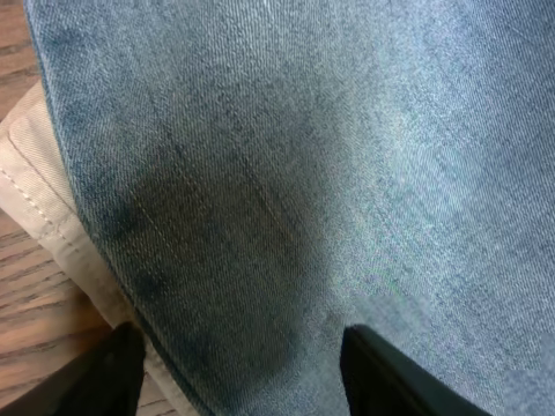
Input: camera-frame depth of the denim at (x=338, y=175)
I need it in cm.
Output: around 10.9 centimeters
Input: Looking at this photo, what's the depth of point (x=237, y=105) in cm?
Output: around 10.1 centimeters
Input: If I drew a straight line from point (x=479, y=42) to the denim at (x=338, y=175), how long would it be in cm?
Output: around 5.8 centimeters
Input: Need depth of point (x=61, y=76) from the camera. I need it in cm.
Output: around 9.2 centimeters
